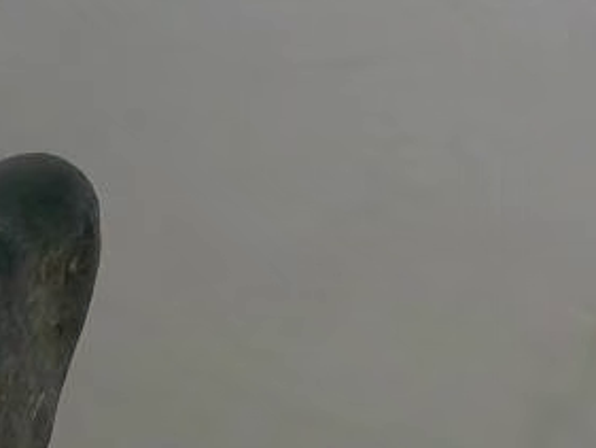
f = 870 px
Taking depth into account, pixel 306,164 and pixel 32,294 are 466 millimetres apart.
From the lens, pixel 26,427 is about 82 millimetres away.
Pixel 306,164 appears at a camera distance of 541 millimetres.
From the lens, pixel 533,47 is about 481 millimetres away.
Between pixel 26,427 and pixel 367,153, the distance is 460 millimetres.
